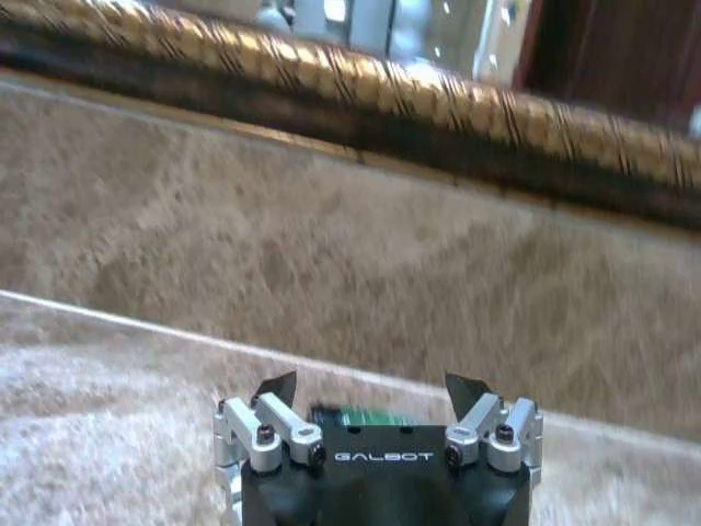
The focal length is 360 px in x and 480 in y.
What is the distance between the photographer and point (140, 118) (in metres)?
0.259

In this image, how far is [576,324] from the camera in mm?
278

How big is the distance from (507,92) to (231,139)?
19.7cm

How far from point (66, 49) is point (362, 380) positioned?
0.905 ft

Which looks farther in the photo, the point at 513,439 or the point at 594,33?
the point at 594,33

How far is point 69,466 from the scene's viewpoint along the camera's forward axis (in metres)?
0.175

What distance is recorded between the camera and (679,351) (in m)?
0.279

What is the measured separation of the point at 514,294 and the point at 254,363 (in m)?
0.205

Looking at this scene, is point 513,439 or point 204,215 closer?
point 513,439

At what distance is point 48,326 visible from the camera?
10.26 inches

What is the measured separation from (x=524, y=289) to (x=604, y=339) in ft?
0.240

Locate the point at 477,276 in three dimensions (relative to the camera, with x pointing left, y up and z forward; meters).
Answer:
(-0.095, -0.004, 0.273)

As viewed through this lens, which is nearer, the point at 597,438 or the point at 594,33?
the point at 597,438

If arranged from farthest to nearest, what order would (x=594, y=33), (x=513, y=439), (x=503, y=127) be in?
(x=594, y=33) → (x=503, y=127) → (x=513, y=439)

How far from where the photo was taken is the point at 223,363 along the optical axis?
10.51 inches

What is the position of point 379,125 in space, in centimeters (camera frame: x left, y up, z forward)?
(-1.8, 7.6, 24.9)

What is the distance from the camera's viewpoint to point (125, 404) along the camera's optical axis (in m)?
0.214

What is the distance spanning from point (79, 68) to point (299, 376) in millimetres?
229

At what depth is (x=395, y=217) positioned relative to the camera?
0.874 feet

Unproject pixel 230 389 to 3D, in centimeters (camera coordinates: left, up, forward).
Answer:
(8.5, -6.2, 24.6)

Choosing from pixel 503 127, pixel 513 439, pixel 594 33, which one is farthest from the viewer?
pixel 594 33

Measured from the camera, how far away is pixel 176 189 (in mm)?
266

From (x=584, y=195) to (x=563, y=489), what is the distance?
15.4 cm
